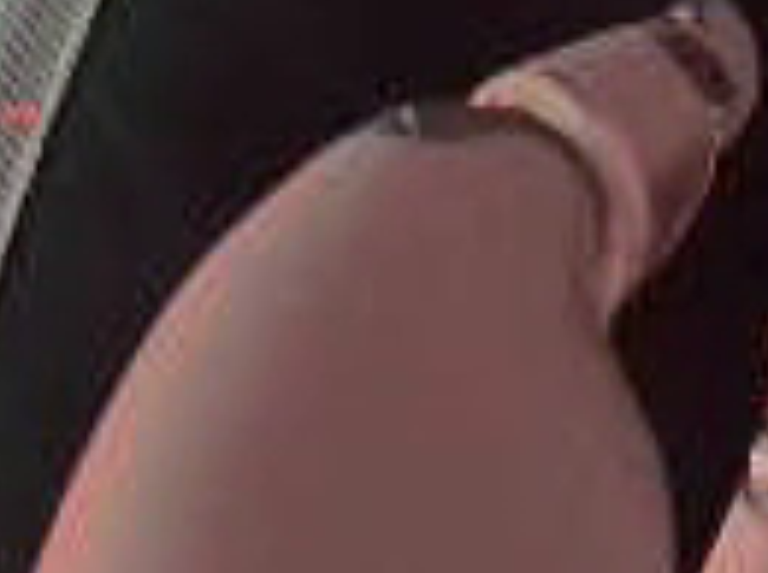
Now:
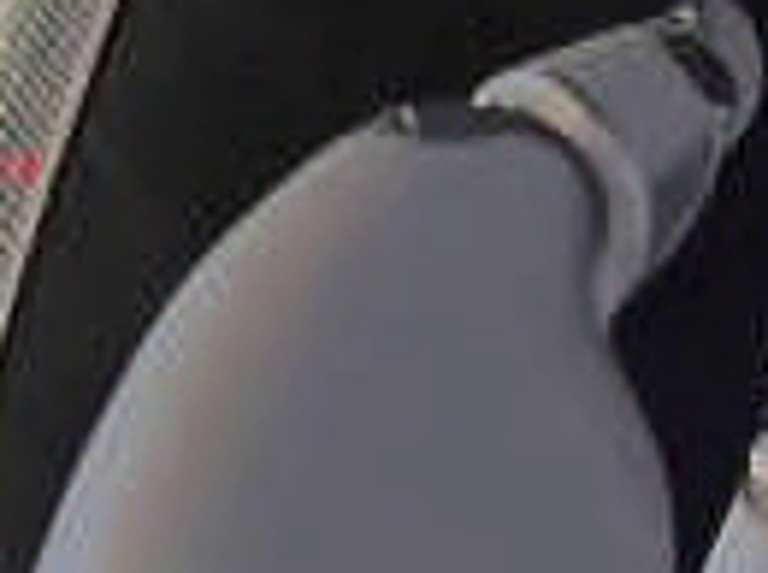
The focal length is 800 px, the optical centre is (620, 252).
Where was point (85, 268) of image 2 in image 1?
[80, 219]
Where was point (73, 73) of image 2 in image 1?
[72, 26]
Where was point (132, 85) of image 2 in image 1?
[131, 40]
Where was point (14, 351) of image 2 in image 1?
[6, 299]
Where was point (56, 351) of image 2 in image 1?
[48, 300]
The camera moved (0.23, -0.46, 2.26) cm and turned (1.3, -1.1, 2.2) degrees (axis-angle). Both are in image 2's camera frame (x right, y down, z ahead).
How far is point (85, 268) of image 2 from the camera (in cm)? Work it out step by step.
In image 1: (80, 219)
Lens distortion: too large to triangulate
Estimated depth: about 102.6 cm
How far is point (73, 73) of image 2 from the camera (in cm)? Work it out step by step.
In image 1: (72, 26)
Lens distortion: too large to triangulate
Estimated depth: about 119.5 cm
